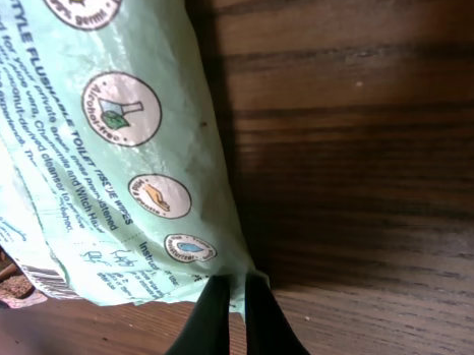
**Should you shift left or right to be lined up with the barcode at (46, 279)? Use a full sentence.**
Compared with the jaws, the barcode at (46, 279) is off to the left.

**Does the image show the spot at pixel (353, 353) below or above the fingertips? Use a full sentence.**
The spot at pixel (353, 353) appears below the fingertips in the image.

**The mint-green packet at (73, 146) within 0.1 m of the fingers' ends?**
Yes

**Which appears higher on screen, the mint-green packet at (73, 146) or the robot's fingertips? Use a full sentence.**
The mint-green packet at (73, 146) is higher in the picture.

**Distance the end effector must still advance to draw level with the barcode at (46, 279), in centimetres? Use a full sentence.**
In the pointing direction, the distance still to close between the jaws and the barcode at (46, 279) is 3.5 cm.

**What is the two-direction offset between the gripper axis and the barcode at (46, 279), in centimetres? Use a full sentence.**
To line the gripper up with the barcode at (46, 279) in its own frame, it should move 8.6 cm left and 2.9 cm down.

